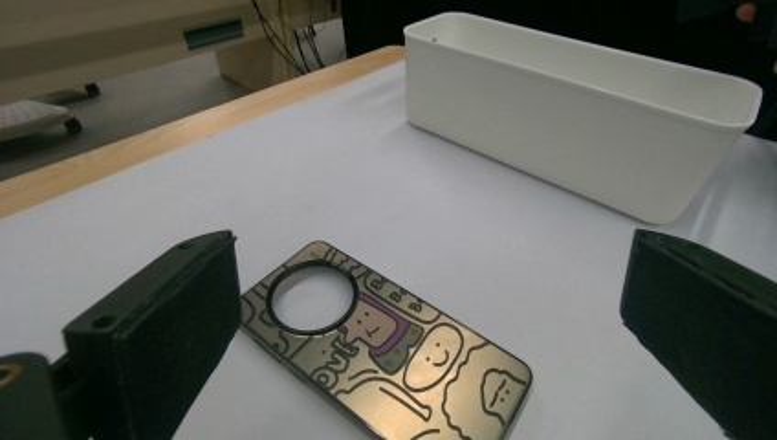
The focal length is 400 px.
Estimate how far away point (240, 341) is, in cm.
23.0
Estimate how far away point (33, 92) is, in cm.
109.8
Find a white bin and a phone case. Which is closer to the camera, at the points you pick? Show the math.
White bin: pixel (618, 123), depth ≈ 28.3 cm
Phone case: pixel (409, 371), depth ≈ 20.8 cm
Depths: 20.8 < 28.3
Answer: phone case
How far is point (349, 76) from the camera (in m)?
0.55
